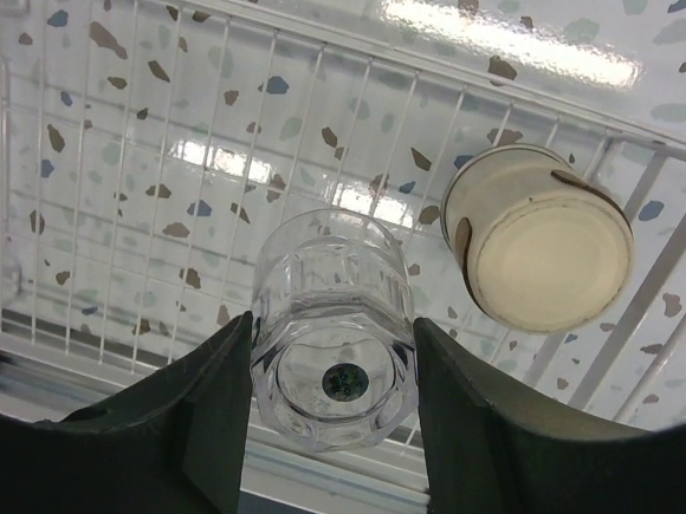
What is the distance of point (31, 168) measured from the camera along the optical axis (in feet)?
1.130

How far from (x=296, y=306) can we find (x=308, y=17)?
0.224 m

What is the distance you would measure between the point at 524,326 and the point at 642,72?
185 mm

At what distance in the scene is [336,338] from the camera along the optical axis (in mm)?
125

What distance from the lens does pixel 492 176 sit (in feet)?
0.723

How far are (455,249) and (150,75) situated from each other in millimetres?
232

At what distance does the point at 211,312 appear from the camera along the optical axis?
1.209 ft

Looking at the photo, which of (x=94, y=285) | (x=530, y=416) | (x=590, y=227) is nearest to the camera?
(x=530, y=416)

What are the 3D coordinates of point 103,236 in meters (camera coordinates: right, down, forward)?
(-0.185, -0.016, 0.357)

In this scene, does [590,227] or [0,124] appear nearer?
[590,227]

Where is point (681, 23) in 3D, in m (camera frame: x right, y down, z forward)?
(0.189, -0.131, 0.264)

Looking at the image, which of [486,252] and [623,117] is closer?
[486,252]

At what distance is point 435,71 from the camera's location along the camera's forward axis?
28.8 centimetres

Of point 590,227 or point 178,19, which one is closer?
point 590,227

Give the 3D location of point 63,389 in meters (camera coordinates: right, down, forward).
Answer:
(-0.255, 0.121, 0.414)

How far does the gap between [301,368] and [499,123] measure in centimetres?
23.0

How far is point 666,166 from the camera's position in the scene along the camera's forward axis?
0.290m

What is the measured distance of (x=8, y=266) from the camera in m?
0.377

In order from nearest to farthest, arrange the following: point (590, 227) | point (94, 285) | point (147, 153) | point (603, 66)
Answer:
point (590, 227) → point (603, 66) → point (147, 153) → point (94, 285)

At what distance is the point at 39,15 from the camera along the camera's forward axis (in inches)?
12.02

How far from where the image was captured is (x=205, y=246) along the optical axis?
349 millimetres

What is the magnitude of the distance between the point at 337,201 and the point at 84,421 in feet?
0.871

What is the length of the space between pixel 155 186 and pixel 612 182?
0.310 meters
